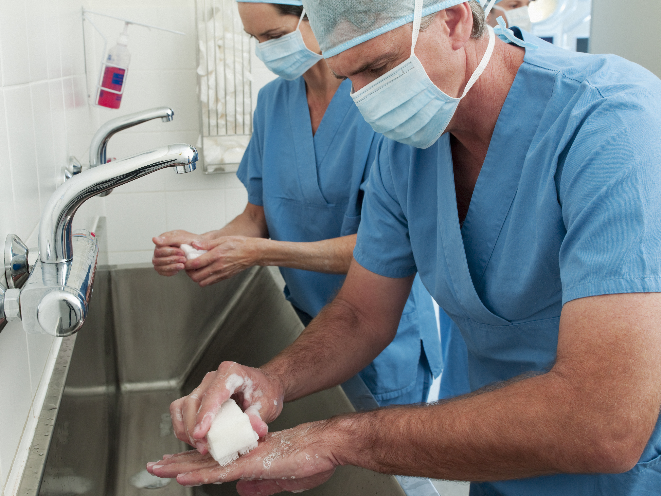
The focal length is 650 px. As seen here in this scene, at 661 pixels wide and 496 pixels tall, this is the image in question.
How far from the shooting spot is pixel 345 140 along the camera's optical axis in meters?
1.46

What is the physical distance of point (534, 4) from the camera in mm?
5584

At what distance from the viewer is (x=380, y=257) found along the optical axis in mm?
1128

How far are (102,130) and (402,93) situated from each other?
85 cm

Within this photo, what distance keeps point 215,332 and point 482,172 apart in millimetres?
1057

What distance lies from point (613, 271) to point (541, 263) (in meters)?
0.16

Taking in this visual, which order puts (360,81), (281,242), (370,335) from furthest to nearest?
(281,242) > (370,335) > (360,81)

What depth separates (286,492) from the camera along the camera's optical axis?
1032mm

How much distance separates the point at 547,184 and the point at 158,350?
1.28 metres

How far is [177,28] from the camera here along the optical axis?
2293mm

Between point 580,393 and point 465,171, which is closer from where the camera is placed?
point 580,393

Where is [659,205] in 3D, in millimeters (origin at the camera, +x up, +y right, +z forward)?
(43, 328, 680)

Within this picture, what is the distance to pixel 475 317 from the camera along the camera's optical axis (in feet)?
3.20

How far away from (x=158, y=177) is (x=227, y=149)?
32 cm

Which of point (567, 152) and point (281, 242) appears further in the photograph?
point (281, 242)

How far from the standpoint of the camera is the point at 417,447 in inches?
29.8

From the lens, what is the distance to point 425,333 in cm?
152

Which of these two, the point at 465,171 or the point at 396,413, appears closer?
the point at 396,413

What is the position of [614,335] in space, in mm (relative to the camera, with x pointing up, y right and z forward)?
(-86, 281, 678)

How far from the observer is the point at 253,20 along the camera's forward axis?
1.46 meters

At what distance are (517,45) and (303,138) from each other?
711 mm

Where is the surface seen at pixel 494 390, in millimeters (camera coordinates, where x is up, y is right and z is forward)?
(-162, 186, 771)

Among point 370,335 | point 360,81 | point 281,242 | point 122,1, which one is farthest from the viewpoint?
point 122,1
